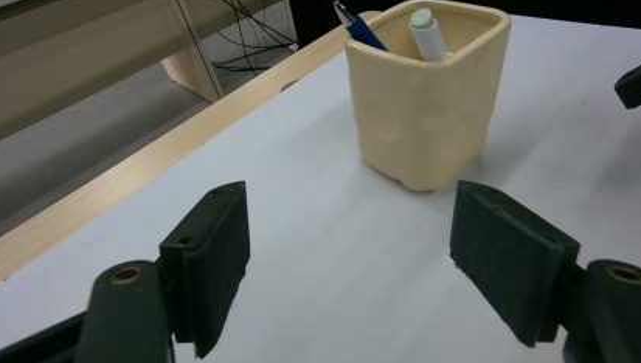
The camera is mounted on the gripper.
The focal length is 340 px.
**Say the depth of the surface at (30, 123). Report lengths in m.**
1.271

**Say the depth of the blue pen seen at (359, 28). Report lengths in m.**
0.216

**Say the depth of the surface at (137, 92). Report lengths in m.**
2.029

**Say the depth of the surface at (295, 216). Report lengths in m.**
0.269

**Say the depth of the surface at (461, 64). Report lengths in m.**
0.185

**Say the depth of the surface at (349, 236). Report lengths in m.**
0.247

